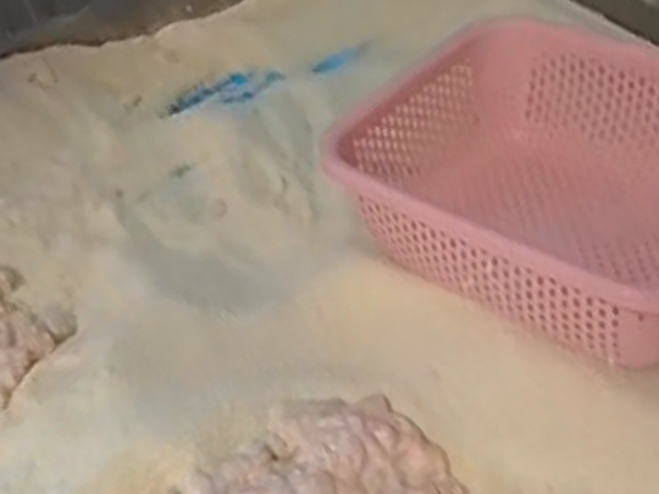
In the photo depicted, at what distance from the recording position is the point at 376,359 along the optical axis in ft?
2.17

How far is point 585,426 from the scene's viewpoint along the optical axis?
2.038 ft

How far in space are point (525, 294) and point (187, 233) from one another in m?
0.34

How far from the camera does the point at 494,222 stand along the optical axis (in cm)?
75.0

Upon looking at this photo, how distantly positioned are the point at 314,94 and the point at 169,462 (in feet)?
1.70

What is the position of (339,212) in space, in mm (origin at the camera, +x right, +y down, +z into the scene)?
(10, -28, 823)

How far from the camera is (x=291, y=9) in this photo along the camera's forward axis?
1.08 metres

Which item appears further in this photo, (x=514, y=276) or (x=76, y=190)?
(x=76, y=190)

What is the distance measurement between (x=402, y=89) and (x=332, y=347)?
23.7 centimetres

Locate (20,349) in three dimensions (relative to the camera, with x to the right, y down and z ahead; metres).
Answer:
(-0.230, 0.078, 0.670)

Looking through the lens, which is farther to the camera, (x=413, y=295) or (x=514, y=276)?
(x=413, y=295)

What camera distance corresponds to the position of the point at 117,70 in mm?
989

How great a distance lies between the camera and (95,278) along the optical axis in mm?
756

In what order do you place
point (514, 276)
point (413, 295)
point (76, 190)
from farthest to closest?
point (76, 190) > point (413, 295) > point (514, 276)

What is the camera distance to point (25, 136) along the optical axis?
35.52 inches

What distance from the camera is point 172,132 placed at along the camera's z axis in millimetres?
929

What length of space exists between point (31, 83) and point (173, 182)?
18.5 centimetres

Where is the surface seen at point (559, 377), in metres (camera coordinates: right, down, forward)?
(0.166, 0.095, 0.637)

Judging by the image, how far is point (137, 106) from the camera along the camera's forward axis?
0.95 m

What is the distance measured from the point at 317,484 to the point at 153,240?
13.06 inches

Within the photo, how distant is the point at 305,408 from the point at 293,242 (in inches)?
8.34

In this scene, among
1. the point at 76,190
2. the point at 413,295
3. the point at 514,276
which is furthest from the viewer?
the point at 76,190
